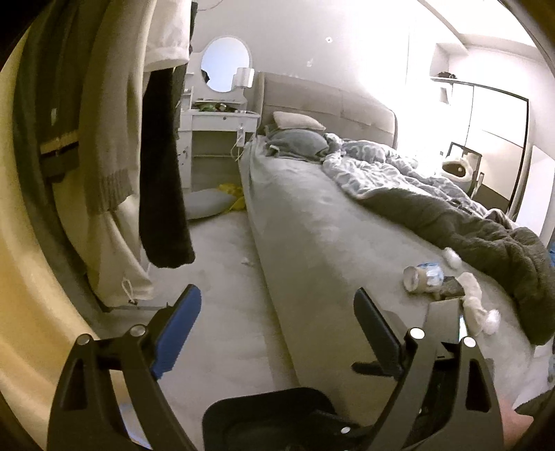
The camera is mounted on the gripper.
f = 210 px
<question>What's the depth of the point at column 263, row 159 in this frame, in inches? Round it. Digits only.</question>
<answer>45</answer>
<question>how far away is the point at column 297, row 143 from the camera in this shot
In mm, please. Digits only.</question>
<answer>1180</answer>
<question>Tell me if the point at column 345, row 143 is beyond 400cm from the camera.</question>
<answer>No.</answer>
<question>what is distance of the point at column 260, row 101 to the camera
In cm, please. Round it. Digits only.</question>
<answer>145</answer>
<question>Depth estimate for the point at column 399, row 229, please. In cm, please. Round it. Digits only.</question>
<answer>52</answer>
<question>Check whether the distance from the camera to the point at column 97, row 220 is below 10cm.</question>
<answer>No.</answer>
